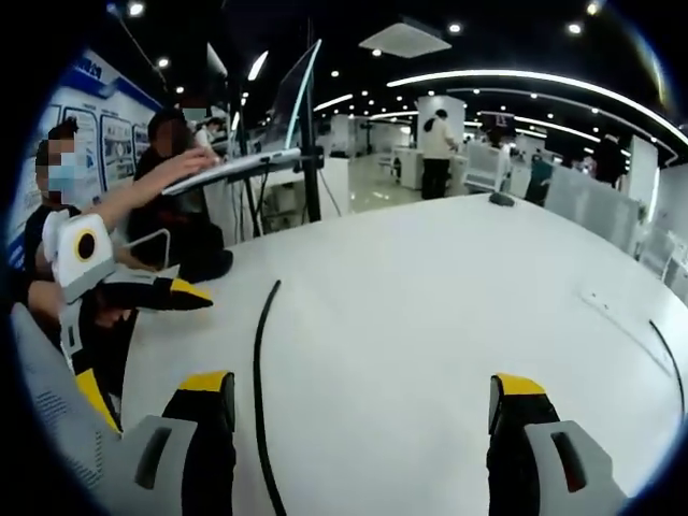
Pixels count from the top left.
nearer the camera? the person at 440,141 or the stand at 312,183
Reply in plain English.
Looks like the stand.
nearer the camera? point 339,174 or point 340,241
Reply in plain English.
Looks like point 340,241.
nearer the camera? point 417,137 or point 496,407
Reply in plain English.
Looks like point 496,407.
